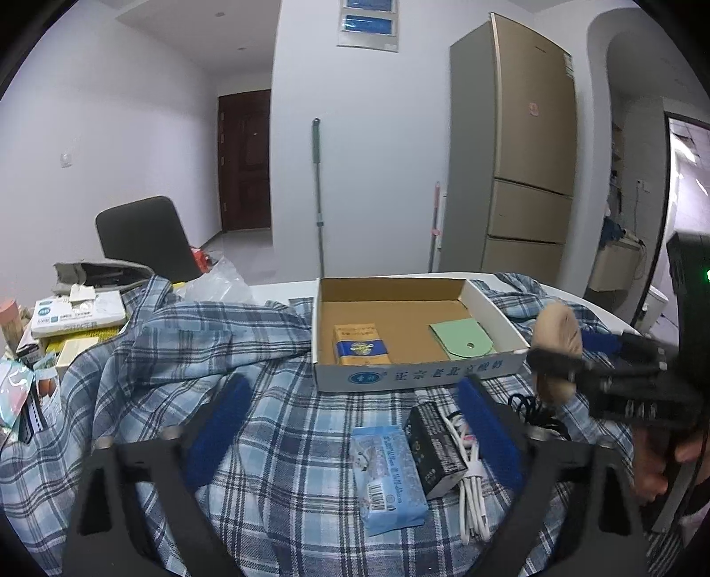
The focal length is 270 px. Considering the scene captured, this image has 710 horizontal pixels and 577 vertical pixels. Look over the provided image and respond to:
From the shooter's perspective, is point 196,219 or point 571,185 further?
point 196,219

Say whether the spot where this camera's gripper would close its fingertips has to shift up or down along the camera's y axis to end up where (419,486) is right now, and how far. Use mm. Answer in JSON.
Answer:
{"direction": "down", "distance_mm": 93}

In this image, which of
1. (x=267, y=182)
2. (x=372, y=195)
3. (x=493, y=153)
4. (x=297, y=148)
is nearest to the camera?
(x=493, y=153)

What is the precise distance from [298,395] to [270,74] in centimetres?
439.4

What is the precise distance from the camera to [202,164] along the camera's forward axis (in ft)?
9.358

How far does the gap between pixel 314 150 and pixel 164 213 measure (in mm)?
806

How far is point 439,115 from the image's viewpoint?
1189 millimetres

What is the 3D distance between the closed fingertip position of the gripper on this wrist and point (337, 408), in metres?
0.134

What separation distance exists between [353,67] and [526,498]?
1.585 meters

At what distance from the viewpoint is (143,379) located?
0.210m

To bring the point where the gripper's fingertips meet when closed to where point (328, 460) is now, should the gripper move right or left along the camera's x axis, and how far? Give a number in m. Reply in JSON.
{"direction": "left", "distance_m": 0.021}

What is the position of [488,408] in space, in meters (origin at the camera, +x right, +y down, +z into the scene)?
(0.047, 0.038, 0.082)

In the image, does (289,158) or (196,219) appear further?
(196,219)

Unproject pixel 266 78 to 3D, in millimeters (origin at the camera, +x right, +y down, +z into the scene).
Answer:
(-1292, -3217, 2851)

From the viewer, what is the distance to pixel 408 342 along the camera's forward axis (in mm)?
335

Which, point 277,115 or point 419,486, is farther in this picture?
point 277,115

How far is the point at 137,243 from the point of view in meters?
0.685

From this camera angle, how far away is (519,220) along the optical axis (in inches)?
39.28

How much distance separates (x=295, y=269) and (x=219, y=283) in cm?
114.4

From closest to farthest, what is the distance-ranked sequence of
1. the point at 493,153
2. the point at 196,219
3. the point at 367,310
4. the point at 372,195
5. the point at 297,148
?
the point at 367,310
the point at 493,153
the point at 297,148
the point at 372,195
the point at 196,219

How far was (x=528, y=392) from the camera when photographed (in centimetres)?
25.4

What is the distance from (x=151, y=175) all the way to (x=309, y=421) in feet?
8.714

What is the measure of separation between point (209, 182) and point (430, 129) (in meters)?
3.199

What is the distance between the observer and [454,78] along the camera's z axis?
3.398 feet

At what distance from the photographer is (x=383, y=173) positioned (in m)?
1.318

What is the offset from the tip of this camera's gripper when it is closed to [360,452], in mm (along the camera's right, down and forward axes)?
(4, 79, 49)

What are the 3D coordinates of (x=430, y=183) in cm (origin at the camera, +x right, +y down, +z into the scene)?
(41.9, -63.5, 136.8)
